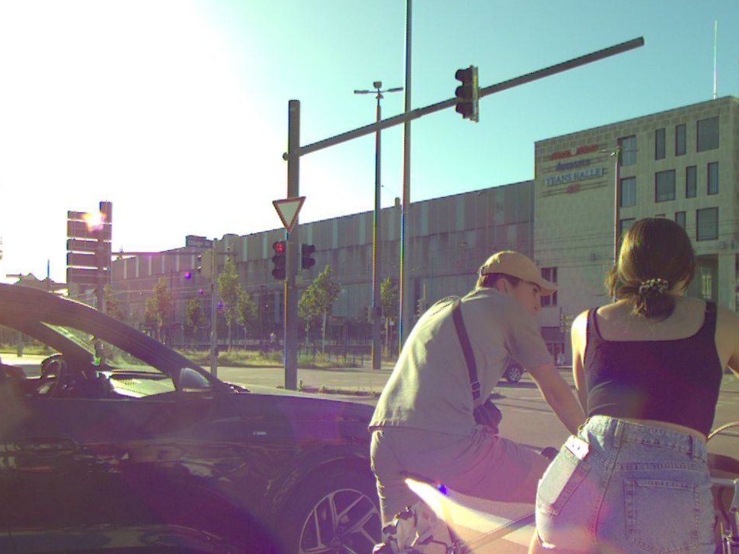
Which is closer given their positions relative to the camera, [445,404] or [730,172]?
[445,404]

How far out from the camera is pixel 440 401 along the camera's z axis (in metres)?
2.52

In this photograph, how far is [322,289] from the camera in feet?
145

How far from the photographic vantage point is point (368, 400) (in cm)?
263

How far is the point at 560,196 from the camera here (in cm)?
7572

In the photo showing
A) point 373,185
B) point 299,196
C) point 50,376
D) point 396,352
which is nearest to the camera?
point 396,352

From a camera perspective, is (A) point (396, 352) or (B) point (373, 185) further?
(B) point (373, 185)

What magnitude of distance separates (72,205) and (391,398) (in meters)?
31.7

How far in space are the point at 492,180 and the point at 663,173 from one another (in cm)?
1714

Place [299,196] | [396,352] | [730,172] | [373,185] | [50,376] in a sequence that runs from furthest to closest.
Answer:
[730,172], [373,185], [299,196], [50,376], [396,352]

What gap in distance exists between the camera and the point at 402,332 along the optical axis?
269cm

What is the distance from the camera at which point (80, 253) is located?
3153 centimetres

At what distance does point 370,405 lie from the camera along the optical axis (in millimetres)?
2608

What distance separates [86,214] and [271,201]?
18.3 meters

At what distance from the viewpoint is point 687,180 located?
2675 inches

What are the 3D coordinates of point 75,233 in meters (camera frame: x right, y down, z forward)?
(-12.56, -1.84, 31.22)

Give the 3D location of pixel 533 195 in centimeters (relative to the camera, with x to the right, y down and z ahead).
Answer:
(1550, -755, 7777)

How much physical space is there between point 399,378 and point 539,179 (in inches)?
3030

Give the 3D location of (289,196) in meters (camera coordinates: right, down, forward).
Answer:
(-1.74, -1.65, 16.29)

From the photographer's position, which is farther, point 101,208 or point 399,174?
point 101,208

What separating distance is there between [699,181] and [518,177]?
17.5 metres

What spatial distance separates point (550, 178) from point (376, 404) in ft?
251

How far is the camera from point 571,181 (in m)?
74.8
